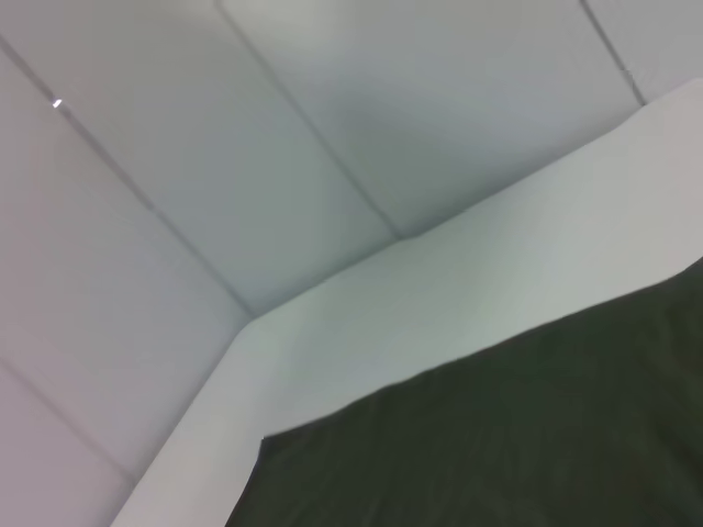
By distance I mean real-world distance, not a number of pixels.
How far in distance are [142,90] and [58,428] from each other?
1.710 feet

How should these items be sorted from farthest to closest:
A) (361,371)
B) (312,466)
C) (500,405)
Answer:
(361,371), (312,466), (500,405)

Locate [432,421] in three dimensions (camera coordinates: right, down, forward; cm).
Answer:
(6.8, 14.2, 60.7)

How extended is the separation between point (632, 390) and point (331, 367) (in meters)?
0.453

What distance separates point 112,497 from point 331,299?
0.436m

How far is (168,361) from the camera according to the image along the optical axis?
1.135m

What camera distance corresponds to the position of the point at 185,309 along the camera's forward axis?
1.191 metres

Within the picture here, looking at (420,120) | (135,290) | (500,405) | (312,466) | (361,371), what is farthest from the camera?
(135,290)

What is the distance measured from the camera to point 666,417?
43.0 centimetres

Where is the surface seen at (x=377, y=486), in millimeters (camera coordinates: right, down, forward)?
(17, 194, 585)

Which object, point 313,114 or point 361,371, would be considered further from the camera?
point 313,114

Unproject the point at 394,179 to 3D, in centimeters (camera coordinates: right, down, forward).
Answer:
(5.6, -13.0, 100.1)

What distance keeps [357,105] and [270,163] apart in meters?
0.184

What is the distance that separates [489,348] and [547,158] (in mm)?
373

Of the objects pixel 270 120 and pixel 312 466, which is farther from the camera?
pixel 270 120

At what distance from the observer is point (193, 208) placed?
45.82 inches

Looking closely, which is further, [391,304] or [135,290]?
[135,290]

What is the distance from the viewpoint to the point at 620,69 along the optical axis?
81.8 centimetres

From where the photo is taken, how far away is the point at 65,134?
1102 mm

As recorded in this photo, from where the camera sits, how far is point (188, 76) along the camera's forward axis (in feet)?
3.296

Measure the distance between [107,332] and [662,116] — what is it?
2.792 feet

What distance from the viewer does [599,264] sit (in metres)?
0.626

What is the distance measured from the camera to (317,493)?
643 mm
